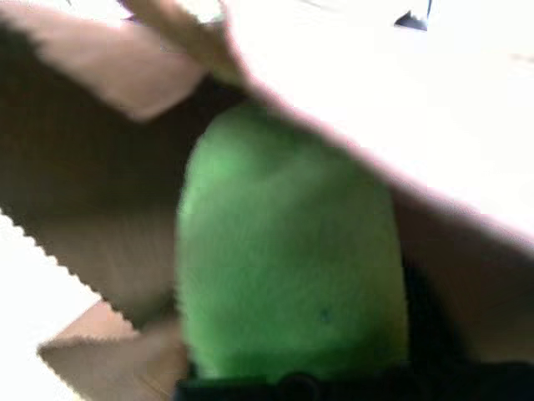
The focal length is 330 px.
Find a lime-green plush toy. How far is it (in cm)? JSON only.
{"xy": [289, 259], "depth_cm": 6.0}
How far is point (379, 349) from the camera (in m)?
0.063
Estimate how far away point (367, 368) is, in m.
0.062
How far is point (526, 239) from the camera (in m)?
0.087
